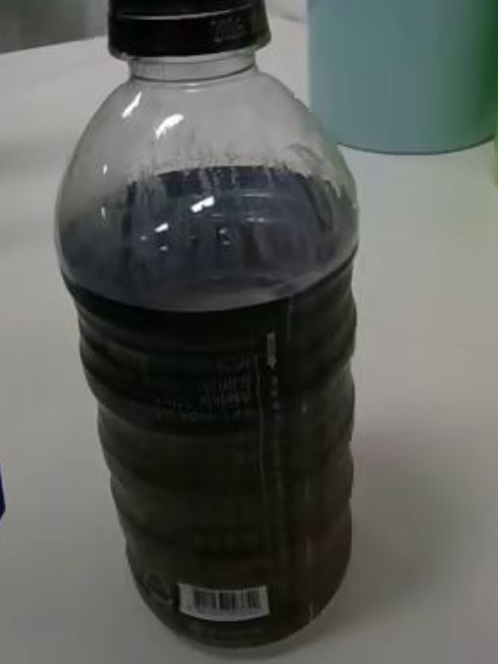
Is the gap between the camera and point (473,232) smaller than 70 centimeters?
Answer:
Yes
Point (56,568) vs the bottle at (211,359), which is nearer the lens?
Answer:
The bottle at (211,359)
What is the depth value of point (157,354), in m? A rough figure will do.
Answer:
Roughly 0.14 meters
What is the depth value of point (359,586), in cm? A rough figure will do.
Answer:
Roughly 22 centimeters
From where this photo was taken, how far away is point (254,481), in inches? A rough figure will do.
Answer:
Roughly 6 inches
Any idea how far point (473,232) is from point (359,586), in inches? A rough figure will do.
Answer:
Roughly 9 inches
